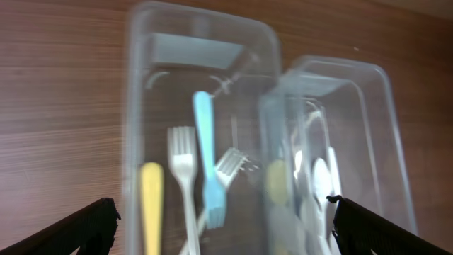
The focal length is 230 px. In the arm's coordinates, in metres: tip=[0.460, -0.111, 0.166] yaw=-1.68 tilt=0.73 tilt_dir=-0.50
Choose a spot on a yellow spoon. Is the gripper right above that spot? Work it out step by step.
Yellow spoon: pixel (151, 180)
Spot straight below the gripper: (174, 188)
Offset right in the picture ≈ -0.025 m
Offset up in the picture ≈ 0.008 m
Picture right, in the arm's axes = (cos(yaw), sin(yaw)) = (cos(-1.68), sin(-1.68)) = (-0.109, -0.994)
Picture up, in the arm's axes = (-sin(yaw), cos(yaw)) = (0.994, -0.109)
Move = offset right × picture right + offset up × picture up = -0.025 × (-0.109, -0.994) + 0.008 × (0.994, -0.109) = (0.011, 0.024) m
Goal = tip + move = (0.460, -0.111) + (0.011, 0.024) = (0.471, -0.087) m
Length of the move = √(0.011² + 0.024²) = 0.026 m
Lined up (within 0.02 m)? 0.026 ≥ 0.02, so no
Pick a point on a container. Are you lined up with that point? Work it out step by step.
Container: pixel (202, 49)
Spot straight below the gripper: (174, 188)
Offset right in the picture ≈ 0.015 m
Offset up in the picture ≈ 0.149 m
Picture right, in the arm's axes = (cos(yaw), sin(yaw)) = (cos(-1.68), sin(-1.68)) = (-0.109, -0.994)
Picture up, in the arm's axes = (-sin(yaw), cos(yaw)) = (0.994, -0.109)
Move = offset right × picture right + offset up × picture up = 0.015 × (-0.109, -0.994) + 0.149 × (0.994, -0.109) = (0.146, -0.031) m
Goal = tip + move = (0.460, -0.111) + (0.146, -0.031) = (0.606, -0.142) m
Length of the move = √(0.146² + (-0.031)²) = 0.149 m
Lined up (within 0.02 m)? 0.149 ≥ 0.02, so no
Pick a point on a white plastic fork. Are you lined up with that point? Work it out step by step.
White plastic fork: pixel (228, 165)
Spot straight below the gripper: (174, 188)
Offset right in the picture ≈ 0.065 m
Offset up in the picture ≈ 0.028 m
Picture right, in the arm's axes = (cos(yaw), sin(yaw)) = (cos(-1.68), sin(-1.68)) = (-0.109, -0.994)
Picture up, in the arm's axes = (-sin(yaw), cos(yaw)) = (0.994, -0.109)
Move = offset right × picture right + offset up × picture up = 0.065 × (-0.109, -0.994) + 0.028 × (0.994, -0.109) = (0.021, -0.068) m
Goal = tip + move = (0.460, -0.111) + (0.021, -0.068) = (0.481, -0.179) m
Length of the move = √(0.021² + (-0.068)²) = 0.071 m
Lined up (within 0.02 m)? 0.071 ≥ 0.02, so no
